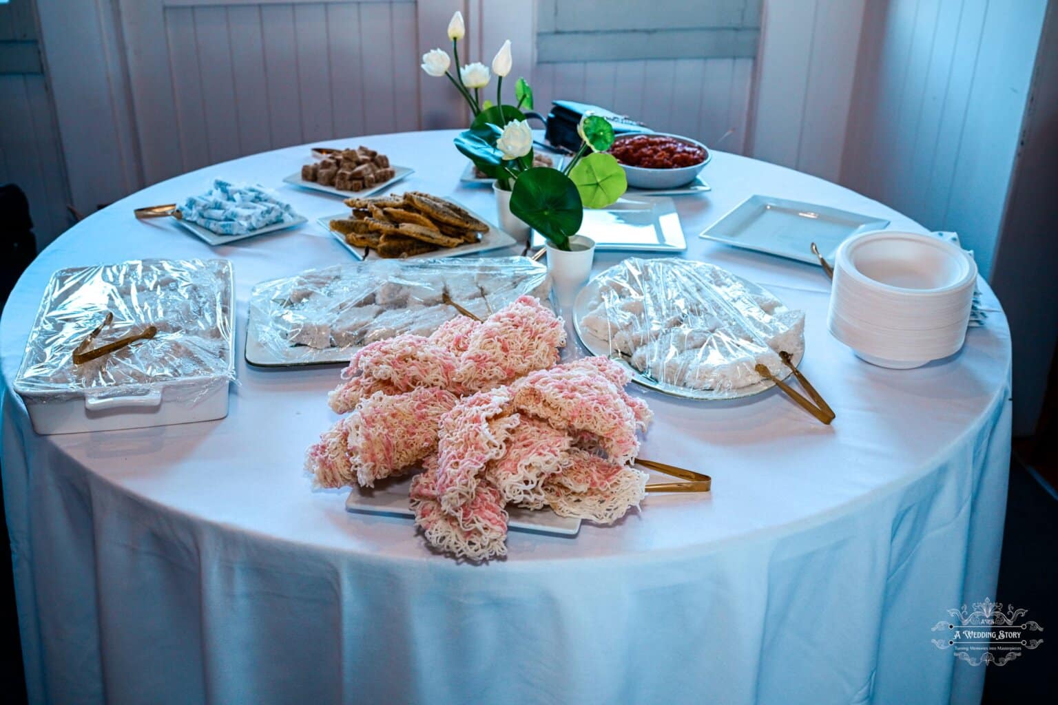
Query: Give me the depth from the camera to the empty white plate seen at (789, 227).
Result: 99.0 in
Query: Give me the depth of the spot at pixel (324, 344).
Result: 80.0 in
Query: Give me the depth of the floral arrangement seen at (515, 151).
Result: 82.4 in
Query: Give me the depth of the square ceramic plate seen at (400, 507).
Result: 67.7 in
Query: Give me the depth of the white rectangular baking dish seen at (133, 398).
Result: 72.3 in
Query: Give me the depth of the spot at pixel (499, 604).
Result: 66.1 in
